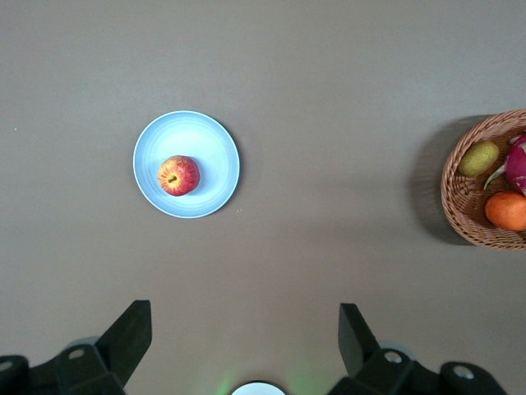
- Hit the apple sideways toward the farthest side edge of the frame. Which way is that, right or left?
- Right
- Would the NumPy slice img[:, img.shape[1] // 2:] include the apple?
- No
